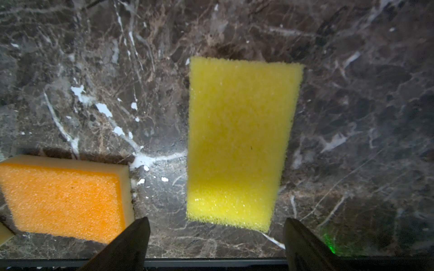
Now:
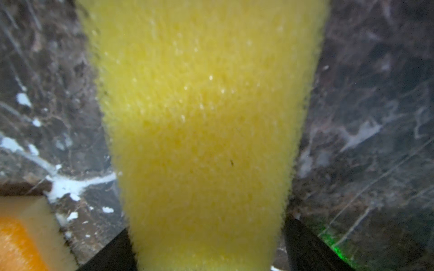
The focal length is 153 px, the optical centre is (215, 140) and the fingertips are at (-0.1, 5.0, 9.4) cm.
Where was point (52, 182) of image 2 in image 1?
[135, 156]
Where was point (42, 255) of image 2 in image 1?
[122, 203]
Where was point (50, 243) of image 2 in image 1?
[125, 197]
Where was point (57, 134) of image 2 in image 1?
[147, 126]
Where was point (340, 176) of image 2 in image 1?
[321, 170]
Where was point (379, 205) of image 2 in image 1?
[351, 195]
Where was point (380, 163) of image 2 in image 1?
[349, 163]
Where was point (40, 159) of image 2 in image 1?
[133, 141]
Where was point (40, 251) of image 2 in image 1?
[122, 200]
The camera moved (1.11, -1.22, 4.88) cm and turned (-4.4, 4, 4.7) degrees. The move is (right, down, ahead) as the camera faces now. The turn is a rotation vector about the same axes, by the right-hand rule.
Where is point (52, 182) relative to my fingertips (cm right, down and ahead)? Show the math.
Same point in image 1: (135, 156)
Lens distortion: small
Corrected for the turn = (135, 156) rotated by (4.4, -4, -4.7) degrees = (123, 152)
Shift in x = 123 - 52 = 71 px
Pixels from centre = 123 - 215 = -92 px
Depth = (focal length * move right - pixels from centre * move ahead) / shift = (153 * 1.11 - (-92) * 4.88) / 71 = (169.83 - (-448.96)) / 71 = 618.79 / 71 = 8.7 cm
Right of the camera: about -9.4 cm
Down from the camera: about 2.2 cm
Offset = (right, down, depth) - fingertips = (-9.4, 2.2, 8.7) - (-0.1, 5.0, 9.4) = (-9.3, -2.8, -0.7) cm
Between the fingers? no
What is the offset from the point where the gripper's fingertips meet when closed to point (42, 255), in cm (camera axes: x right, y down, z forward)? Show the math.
Same point in image 1: (122, 203)
Lens distortion: small
Corrected for the turn = (122, 203) rotated by (4.4, -4, -4.7) degrees = (115, 200)
Shift in x = 115 - 42 = 73 px
Pixels from centre = 115 - 215 = -100 px
Depth = (focal length * move right - pixels from centre * move ahead) / shift = (153 * 1.11 - (-100) * 4.88) / 73 = (169.83 - (-488)) / 73 = 657.83 / 73 = 9.0 cm
Right of the camera: about -10.3 cm
Down from the camera: about 6.4 cm
Offset = (right, down, depth) - fingertips = (-10.3, 6.4, 9.0) - (-0.1, 5.0, 9.4) = (-10.2, 1.4, -0.4) cm
Between the fingers? no
